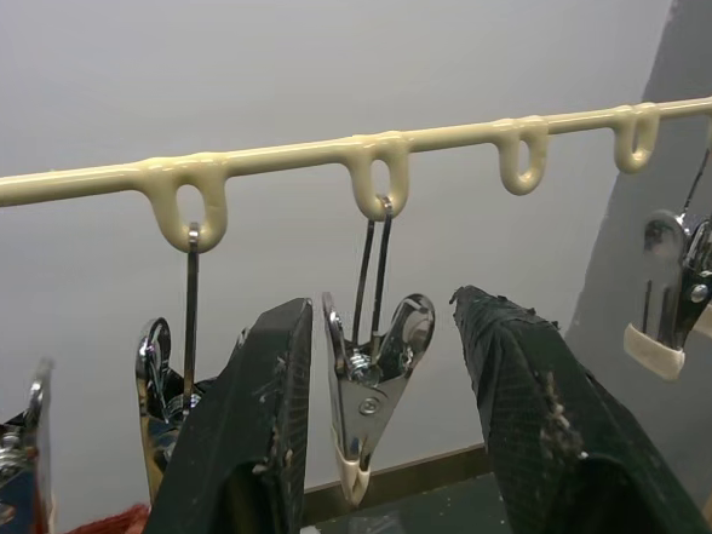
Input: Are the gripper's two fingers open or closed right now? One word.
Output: Open
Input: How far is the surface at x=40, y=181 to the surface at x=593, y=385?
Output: 12.5 centimeters
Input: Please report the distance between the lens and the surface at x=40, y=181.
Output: 11.4 centimeters
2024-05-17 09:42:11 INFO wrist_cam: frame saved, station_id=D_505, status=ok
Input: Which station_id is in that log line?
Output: The station_id is D_505.
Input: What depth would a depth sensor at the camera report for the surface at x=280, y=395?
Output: 6.7 centimeters
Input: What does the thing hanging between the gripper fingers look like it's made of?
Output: It looks like shiny metal with pale rubber or plastic on the tips.
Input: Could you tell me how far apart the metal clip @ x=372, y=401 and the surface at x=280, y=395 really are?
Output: 8.9 centimeters
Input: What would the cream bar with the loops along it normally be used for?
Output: It's for hanging things from its loops.
